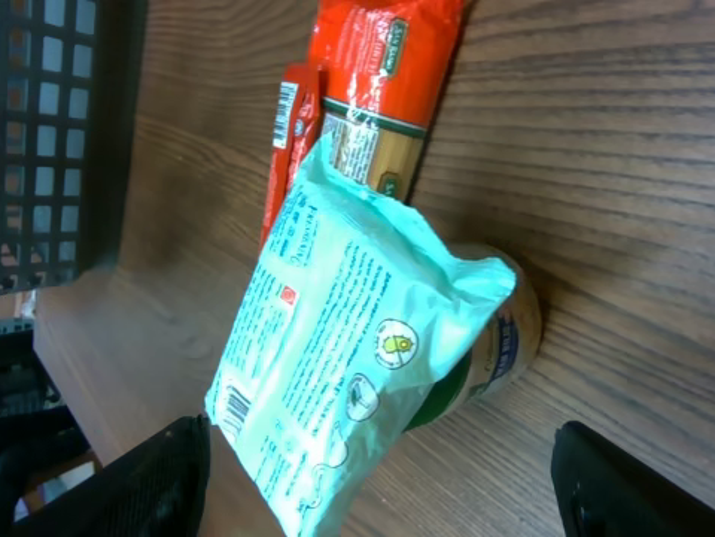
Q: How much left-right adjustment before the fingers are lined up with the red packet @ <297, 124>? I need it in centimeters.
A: 4.4 centimeters left
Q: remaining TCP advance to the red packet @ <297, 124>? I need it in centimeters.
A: 17.3 centimeters
